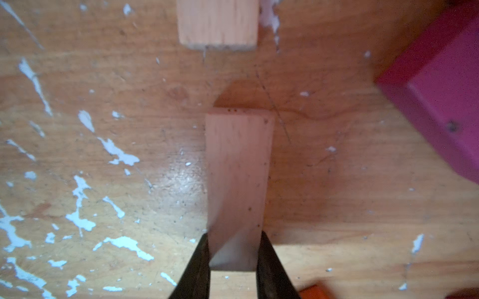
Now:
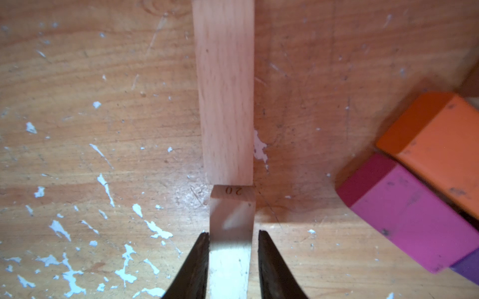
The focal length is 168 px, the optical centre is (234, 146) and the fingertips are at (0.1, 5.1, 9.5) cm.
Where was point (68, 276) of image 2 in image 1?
[4, 225]
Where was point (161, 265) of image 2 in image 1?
[126, 205]
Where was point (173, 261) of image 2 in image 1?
[142, 198]
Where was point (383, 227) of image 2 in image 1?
[451, 118]
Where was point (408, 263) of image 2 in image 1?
[451, 194]
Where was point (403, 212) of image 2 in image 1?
out of view
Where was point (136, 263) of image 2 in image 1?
[92, 203]
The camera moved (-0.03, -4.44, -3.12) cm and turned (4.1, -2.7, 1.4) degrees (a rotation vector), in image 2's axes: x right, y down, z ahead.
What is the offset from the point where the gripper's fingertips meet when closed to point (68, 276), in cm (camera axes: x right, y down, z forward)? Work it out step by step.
Match in image 1: (4, 225)
Lens distortion: small
Without the rotation = (4, 225) rotated by (-4.1, 2.7, -1.4) degrees = (20, 240)
Parallax in x = 20 - 68 = -48 px
Pixels from centre = 20 - 234 = -214 px
Depth = (focal length * move right - pixels from centre * move ahead) / parallax = (168 * (-0.03) - (-214) * (-3.12)) / (-48) = (-5.04 - 667.68) / (-48) = -672.72 / (-48) = 14.0 cm
Right of the camera: about -13.9 cm
Down from the camera: about 10.2 cm
Offset = (right, down, depth) - fingertips = (-13.9, 10.2, 14.0) - (0.1, 5.1, 9.5) = (-14.0, 5.1, 4.5) cm
Between the fingers? no
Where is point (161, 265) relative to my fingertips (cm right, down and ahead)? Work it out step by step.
Match in image 1: (126, 205)
Lens distortion: small, but non-square pixels can throw off triangulation
Depth: about 12.6 cm
Right of the camera: about -5.5 cm
Down from the camera: about 8.4 cm
Offset = (right, down, depth) - fingertips = (-5.5, 8.4, 12.6) - (0.1, 5.1, 9.5) = (-5.6, 3.3, 3.1) cm
Between the fingers? no
